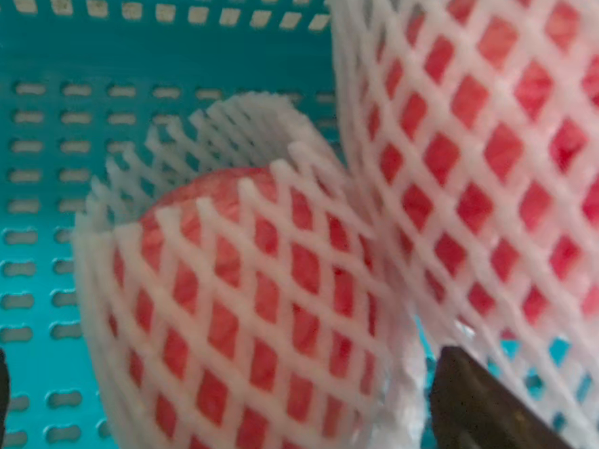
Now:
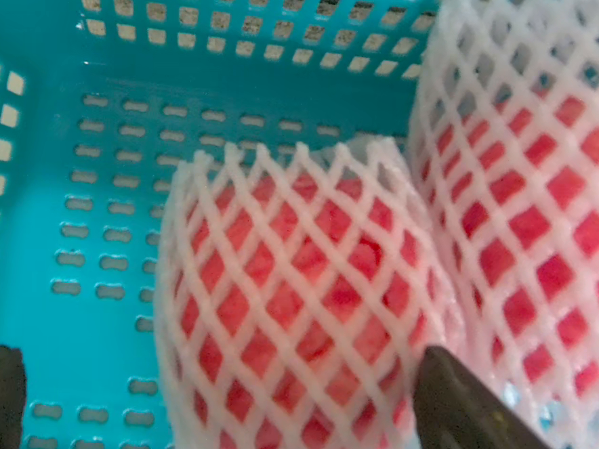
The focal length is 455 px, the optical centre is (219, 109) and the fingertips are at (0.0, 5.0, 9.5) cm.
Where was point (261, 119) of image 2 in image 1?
[132, 88]
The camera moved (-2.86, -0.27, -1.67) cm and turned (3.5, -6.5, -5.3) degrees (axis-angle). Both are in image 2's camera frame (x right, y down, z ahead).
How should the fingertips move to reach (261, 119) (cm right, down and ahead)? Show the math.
Match in image 1: (132, 88)
Lens distortion: small
Corrected for the turn = (132, 88) rotated by (-3.5, 6.5, 5.3) degrees = (186, 110)
Shift in x = 186 - 261 = -75 px
Pixels from centre = 186 - 219 = -33 px
Depth = (focal length · move right - pixels from centre · move ahead) / shift = (455 · (-2.86) - (-33) · (-1.67)) / (-75) = (-1301.3 - 55.11) / (-75) = -1356.41 / (-75) = 18.1 cm
Right of the camera = (x - centre x) · depth / focal length = (261 - 219) · 18.1 / 455 = 1.7 cm
Down from the camera = (y - centre y) · depth / focal length = (119 - 109) · 18.1 / 455 = 0.4 cm
From the fingertips = (right, down, depth) - fingertips = (1.7, 0.4, 18.1) - (0.0, 5.0, 9.5) = (1.7, -4.6, 8.6) cm
Would the fingertips close on that exact spot? no
